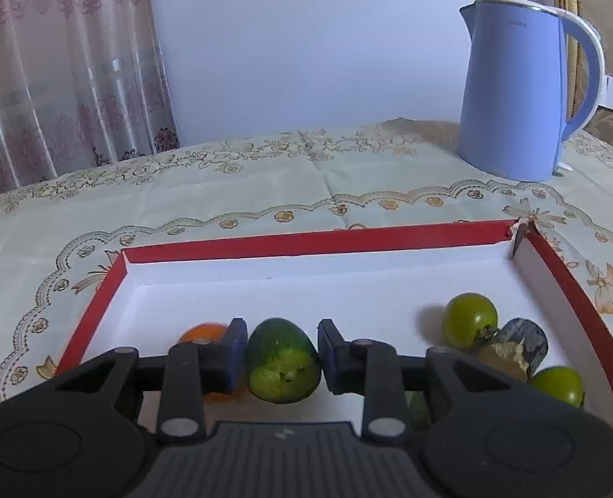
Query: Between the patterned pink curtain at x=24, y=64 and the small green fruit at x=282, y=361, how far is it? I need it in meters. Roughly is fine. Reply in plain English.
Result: 0.93 m or so.
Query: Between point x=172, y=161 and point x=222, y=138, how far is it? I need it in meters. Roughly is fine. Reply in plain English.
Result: 0.73 m or so.
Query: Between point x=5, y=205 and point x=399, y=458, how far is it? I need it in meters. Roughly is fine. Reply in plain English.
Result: 0.62 m or so.
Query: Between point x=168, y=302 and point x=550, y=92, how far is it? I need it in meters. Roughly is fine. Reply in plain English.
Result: 0.47 m or so.
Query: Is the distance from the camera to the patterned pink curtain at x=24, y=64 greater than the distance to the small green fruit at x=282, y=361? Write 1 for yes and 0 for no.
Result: 1
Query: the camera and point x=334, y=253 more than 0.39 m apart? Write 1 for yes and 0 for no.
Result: 0
